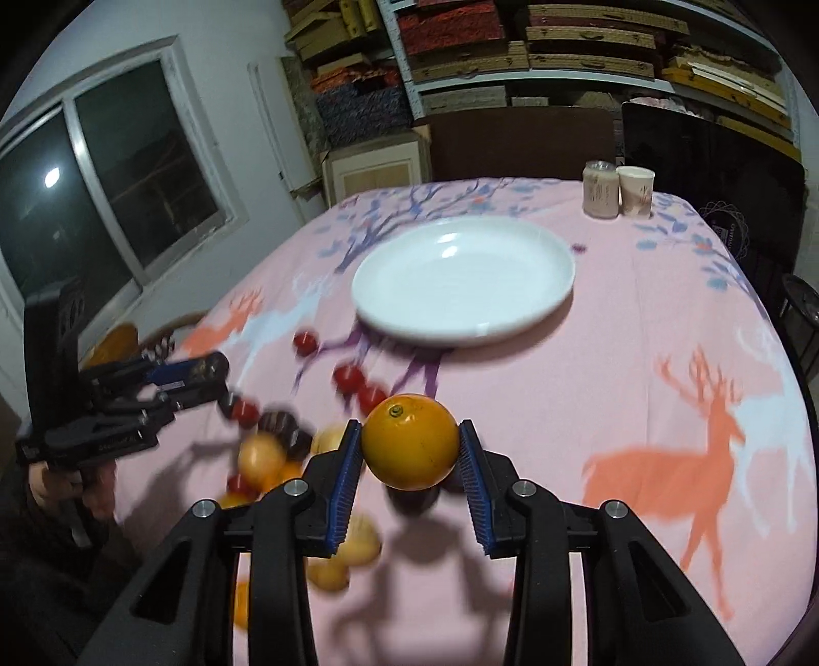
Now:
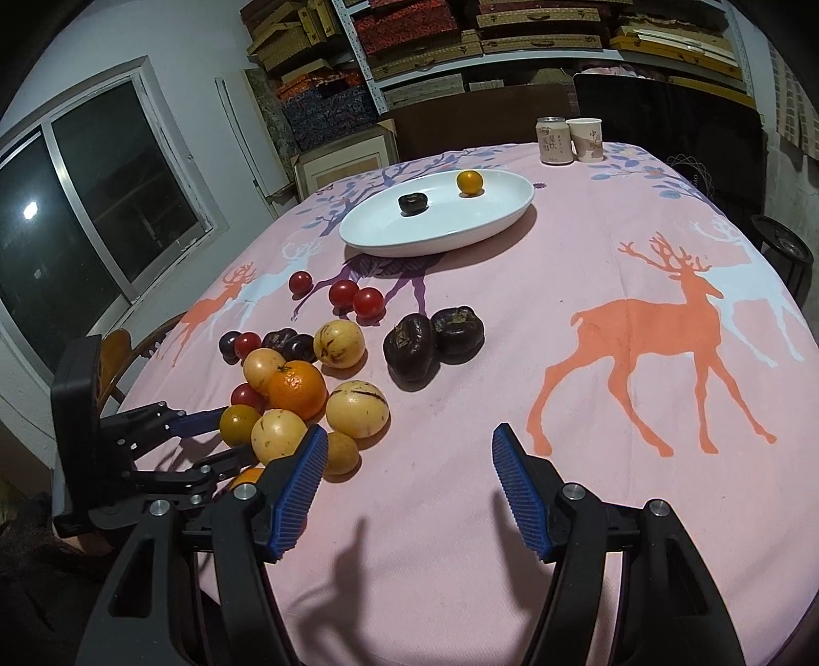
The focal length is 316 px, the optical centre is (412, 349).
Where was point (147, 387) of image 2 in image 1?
hidden
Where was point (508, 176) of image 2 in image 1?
[547, 241]
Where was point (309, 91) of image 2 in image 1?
[344, 86]
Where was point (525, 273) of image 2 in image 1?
[548, 388]
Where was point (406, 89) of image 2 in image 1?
[445, 95]
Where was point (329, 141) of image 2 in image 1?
[361, 140]
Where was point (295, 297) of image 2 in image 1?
[298, 358]
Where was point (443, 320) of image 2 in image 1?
hidden
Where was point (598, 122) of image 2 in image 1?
[651, 176]
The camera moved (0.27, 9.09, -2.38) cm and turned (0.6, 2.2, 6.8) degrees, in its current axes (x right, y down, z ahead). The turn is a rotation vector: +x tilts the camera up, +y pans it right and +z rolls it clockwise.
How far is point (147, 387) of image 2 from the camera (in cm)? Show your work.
Match in image 1: hidden, so can't triangulate
Estimated depth ≈ 33.8 cm
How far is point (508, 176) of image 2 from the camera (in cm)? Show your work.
Match in image 1: (547, 241)
Lens distortion: too large to triangulate
Estimated depth ≈ 38.8 cm
